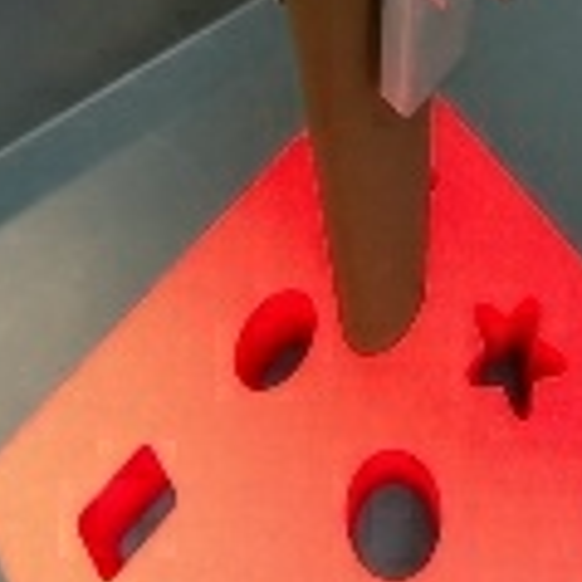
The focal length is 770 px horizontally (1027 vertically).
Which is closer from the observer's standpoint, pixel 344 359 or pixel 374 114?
pixel 374 114

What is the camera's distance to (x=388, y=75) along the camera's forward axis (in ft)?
0.434

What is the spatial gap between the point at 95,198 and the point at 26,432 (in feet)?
0.374

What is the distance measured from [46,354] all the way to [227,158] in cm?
11.4

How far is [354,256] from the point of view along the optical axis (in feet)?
0.647

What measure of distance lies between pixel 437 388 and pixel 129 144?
19.8 centimetres

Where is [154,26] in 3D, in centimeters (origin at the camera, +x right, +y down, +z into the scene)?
(-7.4, -10.8, 40.7)

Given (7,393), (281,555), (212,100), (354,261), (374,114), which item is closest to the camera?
(374,114)

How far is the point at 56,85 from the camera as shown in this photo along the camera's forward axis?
404 millimetres

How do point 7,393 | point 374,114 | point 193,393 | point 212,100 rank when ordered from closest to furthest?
1. point 374,114
2. point 193,393
3. point 7,393
4. point 212,100

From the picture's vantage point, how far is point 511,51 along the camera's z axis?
38.9 centimetres

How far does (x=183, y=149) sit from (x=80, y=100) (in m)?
0.065

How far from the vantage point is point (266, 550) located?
28.9 cm

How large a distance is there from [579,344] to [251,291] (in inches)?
5.14

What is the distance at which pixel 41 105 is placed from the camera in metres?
0.408

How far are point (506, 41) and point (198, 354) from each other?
0.676 feet

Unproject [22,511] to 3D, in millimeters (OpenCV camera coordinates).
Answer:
(-103, 63, 306)

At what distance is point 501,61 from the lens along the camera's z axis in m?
0.388

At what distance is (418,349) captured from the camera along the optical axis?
11.89 inches

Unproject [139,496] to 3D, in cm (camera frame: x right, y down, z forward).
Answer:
(-6.3, 6.4, 33.2)

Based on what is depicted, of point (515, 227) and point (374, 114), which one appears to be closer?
point (374, 114)

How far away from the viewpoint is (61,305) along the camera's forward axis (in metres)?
0.383
